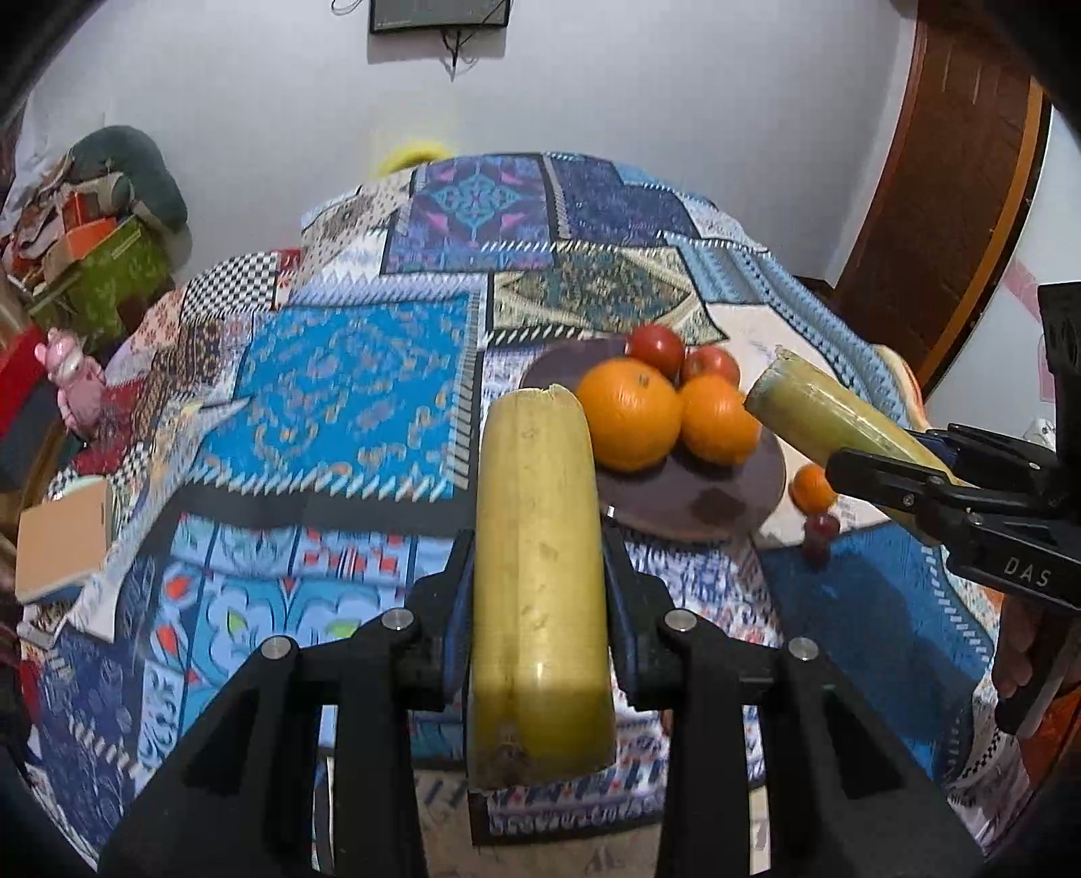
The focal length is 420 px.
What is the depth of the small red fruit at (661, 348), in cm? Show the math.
Actual span ≈ 4.5 cm
Edges: (631, 332), (683, 361)
Span in the image = √((683 - 631)² + (361 - 332)²) = 60 px
Distance from the camera = focal length · actual span / span in the image = 420 · 4.5 / 60 = 31.5 cm
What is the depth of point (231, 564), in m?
0.182
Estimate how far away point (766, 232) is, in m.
1.582
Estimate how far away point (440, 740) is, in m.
0.135
